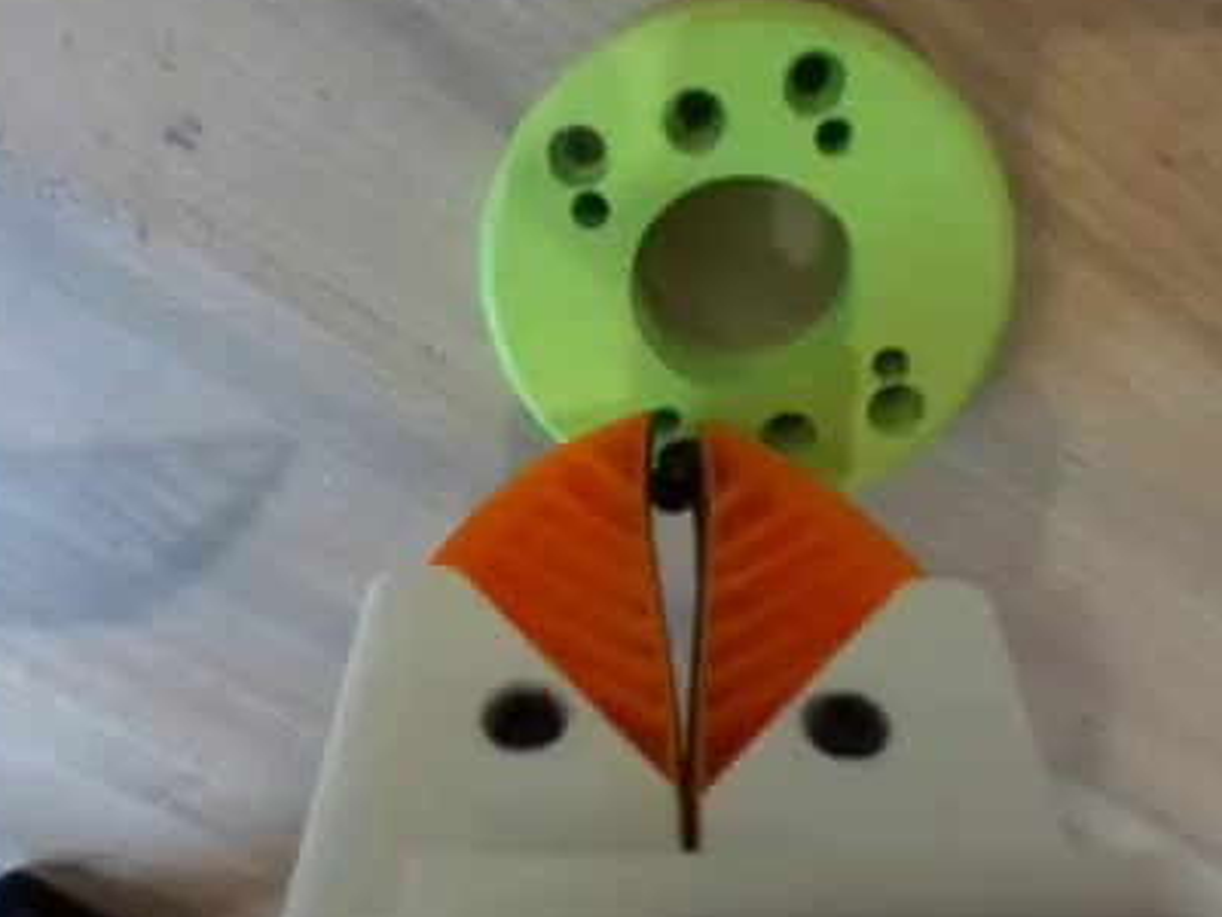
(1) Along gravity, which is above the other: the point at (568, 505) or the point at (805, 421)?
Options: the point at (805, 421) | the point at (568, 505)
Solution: the point at (568, 505)
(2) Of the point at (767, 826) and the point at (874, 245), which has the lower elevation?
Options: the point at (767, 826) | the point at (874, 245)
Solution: the point at (874, 245)
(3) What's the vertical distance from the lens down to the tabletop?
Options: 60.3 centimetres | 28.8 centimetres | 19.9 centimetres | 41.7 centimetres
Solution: 19.9 centimetres
